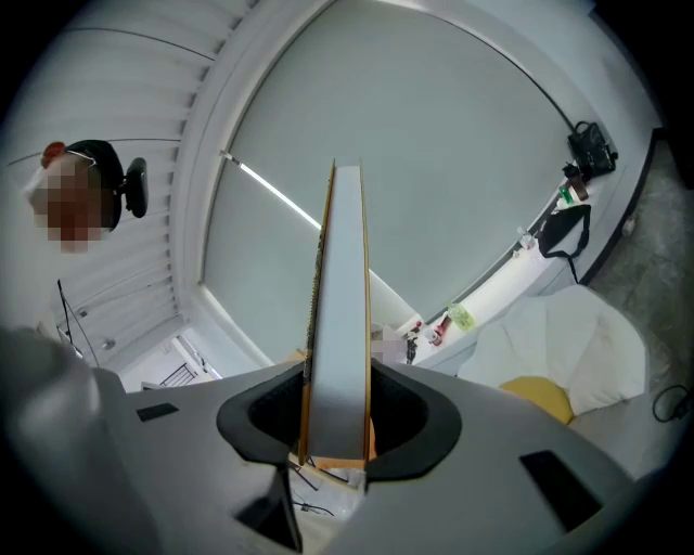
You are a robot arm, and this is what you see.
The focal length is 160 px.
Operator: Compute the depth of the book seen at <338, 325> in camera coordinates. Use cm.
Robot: Around 9 cm
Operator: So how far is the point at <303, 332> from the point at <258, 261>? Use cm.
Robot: Around 69 cm
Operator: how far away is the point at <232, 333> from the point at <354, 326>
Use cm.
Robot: Around 208 cm
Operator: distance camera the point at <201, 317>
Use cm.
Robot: Around 155 cm
